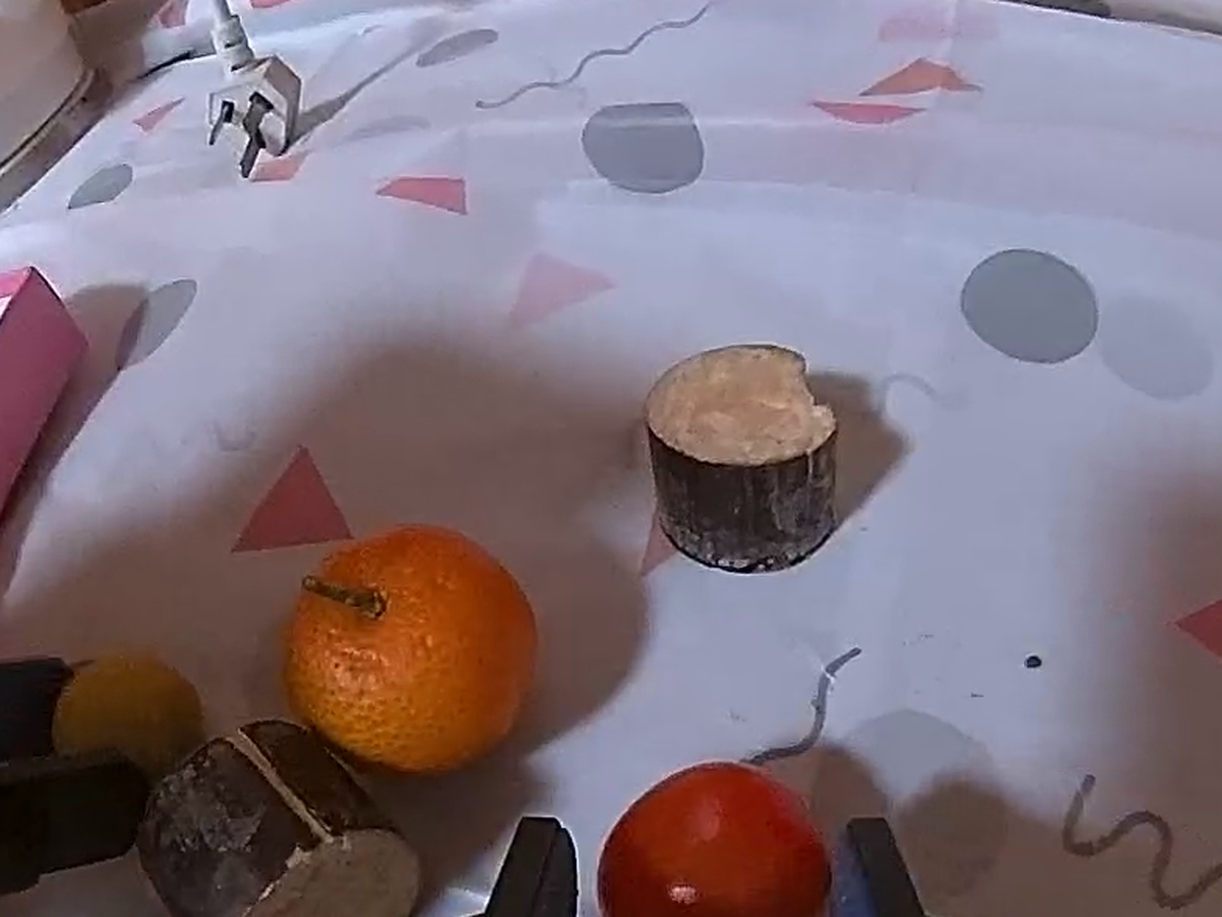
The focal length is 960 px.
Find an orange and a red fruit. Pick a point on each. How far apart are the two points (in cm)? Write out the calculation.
Orange: at (412, 647), depth: about 12.8 cm
Red fruit: at (716, 869), depth: about 11.7 cm
Difference in the image plane: about 5.0 cm
Depth difference = 12.8 - 11.7 = 1.1 cm
Straight-line distance = sqrt(difference in the image plane^2 + depth difference^2) = sqrt(5.0^2 + 1.1^2) = 5.1 cm
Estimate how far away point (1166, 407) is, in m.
0.179
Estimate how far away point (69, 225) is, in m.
0.256
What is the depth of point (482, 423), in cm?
19.2
